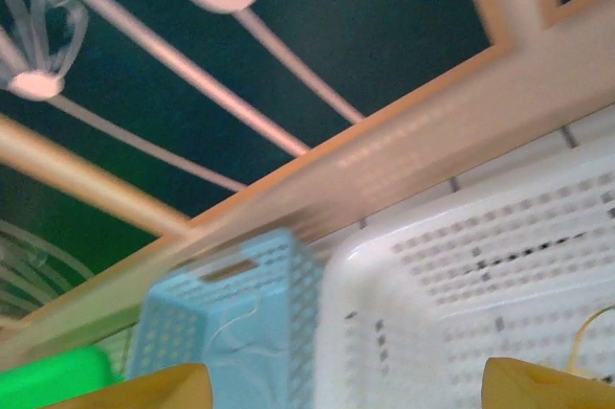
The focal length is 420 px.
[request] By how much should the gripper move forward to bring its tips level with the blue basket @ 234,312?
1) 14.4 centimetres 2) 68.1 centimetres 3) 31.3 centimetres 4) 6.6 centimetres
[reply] 3
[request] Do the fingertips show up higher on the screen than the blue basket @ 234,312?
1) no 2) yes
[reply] 1
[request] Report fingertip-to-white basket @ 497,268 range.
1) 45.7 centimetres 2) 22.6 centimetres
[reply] 2
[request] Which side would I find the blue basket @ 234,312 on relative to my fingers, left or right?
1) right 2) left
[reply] 2
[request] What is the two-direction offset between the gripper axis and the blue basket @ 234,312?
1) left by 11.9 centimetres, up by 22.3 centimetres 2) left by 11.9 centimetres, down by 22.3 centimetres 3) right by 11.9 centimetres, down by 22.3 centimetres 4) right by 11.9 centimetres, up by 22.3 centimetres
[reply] 2
